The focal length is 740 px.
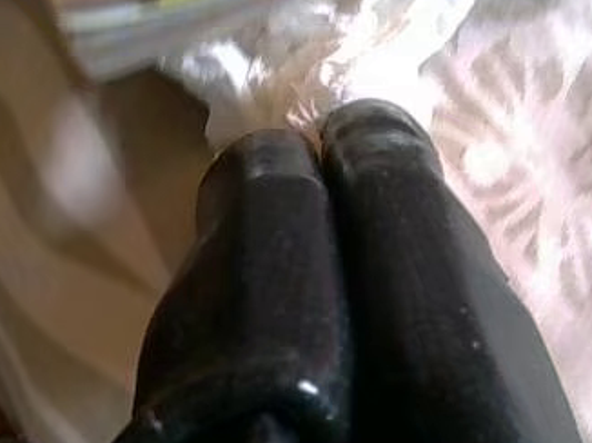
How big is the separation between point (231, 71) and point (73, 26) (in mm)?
26

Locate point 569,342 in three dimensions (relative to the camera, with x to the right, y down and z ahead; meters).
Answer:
(0.038, 0.017, 0.101)

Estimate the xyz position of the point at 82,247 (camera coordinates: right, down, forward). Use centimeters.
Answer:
(-3.1, 0.4, 10.4)

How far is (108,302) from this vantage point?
0.105m

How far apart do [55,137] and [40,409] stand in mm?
42

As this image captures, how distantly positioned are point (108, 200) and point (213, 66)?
0.079 feet

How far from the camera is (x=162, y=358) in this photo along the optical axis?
2.97 inches

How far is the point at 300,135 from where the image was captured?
0.107 meters

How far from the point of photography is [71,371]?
0.108m

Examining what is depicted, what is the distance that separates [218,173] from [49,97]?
26 mm

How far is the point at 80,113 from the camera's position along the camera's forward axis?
0.103m

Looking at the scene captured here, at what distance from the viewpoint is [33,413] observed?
111 millimetres

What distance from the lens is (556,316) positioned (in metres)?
0.102

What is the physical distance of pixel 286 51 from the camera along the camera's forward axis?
11.0cm

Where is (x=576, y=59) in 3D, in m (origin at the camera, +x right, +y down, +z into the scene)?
(0.046, -0.027, 0.121)

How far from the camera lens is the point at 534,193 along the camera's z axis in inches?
4.33
